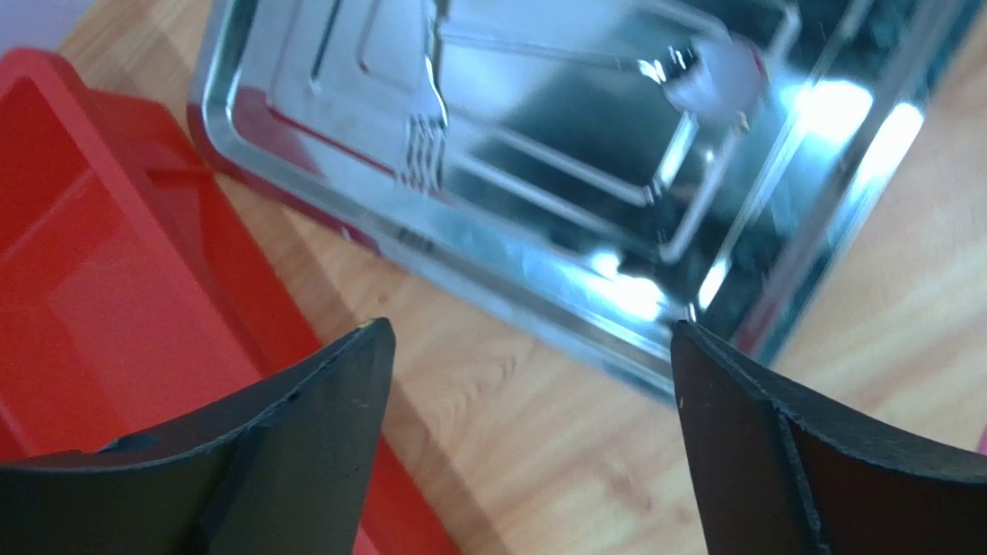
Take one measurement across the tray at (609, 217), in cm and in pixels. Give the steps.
Actual size ~ 35.0 cm
Edges: (217, 165), (895, 165)
Size in pixels = 895 - 217 = 678 px
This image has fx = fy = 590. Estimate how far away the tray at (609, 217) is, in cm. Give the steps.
Depth = focal length * actual size / size in pixels = 590 * 35.0 / 678 = 30.5 cm
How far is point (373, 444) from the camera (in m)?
0.13
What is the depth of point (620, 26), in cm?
27.9
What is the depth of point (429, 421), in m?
0.34
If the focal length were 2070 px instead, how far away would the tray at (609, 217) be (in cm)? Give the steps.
Depth = focal length * actual size / size in pixels = 2070 * 35.0 / 678 = 106.9 cm
